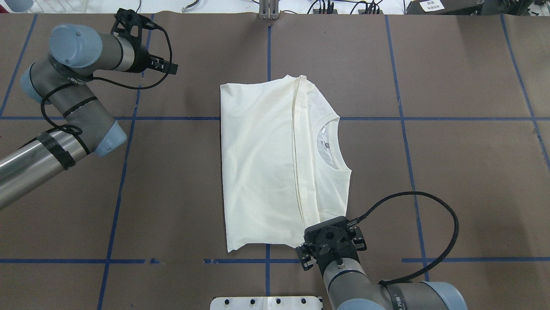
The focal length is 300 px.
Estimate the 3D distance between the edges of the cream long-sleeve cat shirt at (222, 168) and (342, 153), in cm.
34.0
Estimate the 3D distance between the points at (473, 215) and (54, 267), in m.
1.08
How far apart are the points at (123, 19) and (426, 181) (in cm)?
85.5
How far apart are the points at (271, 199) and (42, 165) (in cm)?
49.5
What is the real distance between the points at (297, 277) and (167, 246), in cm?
33.8
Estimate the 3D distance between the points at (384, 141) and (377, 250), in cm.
30.6
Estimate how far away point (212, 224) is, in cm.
78.9
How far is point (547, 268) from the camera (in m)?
0.76
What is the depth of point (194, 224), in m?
0.79
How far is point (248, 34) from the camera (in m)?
1.01
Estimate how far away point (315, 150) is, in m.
0.86
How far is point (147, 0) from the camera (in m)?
1.20
